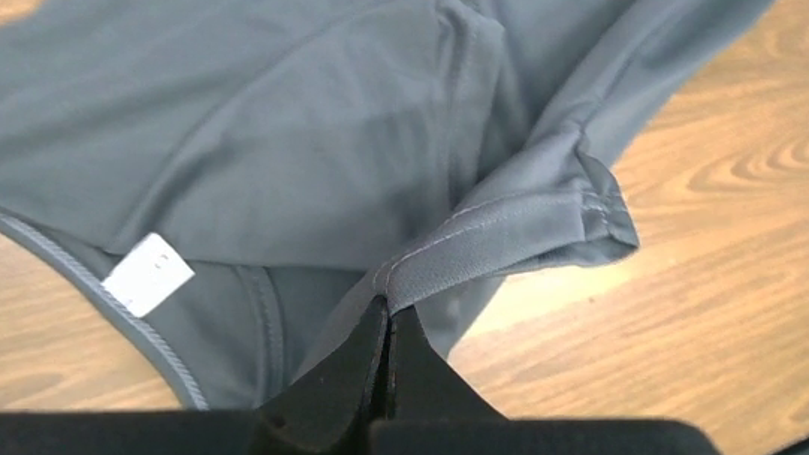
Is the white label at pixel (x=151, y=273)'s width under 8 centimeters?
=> yes
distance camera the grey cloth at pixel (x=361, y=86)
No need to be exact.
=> approximately 28 centimeters
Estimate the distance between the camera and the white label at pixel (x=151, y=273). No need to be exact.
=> approximately 25 centimeters
